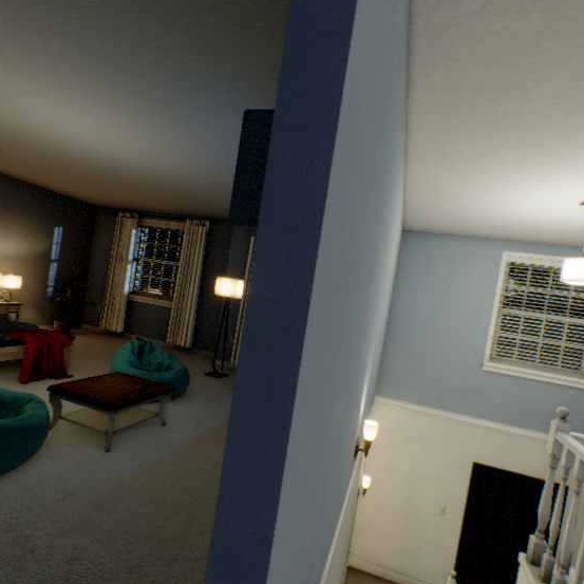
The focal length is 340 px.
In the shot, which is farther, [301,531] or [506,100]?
[506,100]

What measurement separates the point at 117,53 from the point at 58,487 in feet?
8.22

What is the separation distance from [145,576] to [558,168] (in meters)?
3.40

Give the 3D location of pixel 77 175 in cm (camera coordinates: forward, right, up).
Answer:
(487, -293, 158)

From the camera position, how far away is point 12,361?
4.30 meters

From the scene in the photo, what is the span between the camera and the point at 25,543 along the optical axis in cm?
160

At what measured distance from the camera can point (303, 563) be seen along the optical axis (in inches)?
37.1

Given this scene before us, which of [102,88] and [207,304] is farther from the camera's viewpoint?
[207,304]

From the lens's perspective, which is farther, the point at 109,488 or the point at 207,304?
the point at 207,304

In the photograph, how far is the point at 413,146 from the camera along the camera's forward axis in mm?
2368

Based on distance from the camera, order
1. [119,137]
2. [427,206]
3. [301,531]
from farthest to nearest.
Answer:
[427,206] → [119,137] → [301,531]

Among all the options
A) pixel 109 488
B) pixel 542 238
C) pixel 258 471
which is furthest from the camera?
pixel 542 238

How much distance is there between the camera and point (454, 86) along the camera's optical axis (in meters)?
1.70

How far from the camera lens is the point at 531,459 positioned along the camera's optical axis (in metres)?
4.16

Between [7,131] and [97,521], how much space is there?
12.2 feet

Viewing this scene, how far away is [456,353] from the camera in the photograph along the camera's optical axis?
4.52m

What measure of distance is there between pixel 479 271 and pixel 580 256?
1167mm

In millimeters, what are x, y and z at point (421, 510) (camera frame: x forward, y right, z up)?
(4531, 1839, -3093)

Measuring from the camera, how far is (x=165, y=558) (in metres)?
1.61

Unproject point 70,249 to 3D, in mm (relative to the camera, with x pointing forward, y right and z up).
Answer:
(6721, -4220, 784)

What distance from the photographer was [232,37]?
5.45ft

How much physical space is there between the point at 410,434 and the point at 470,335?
1.63 metres

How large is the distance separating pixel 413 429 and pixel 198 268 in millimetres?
4407
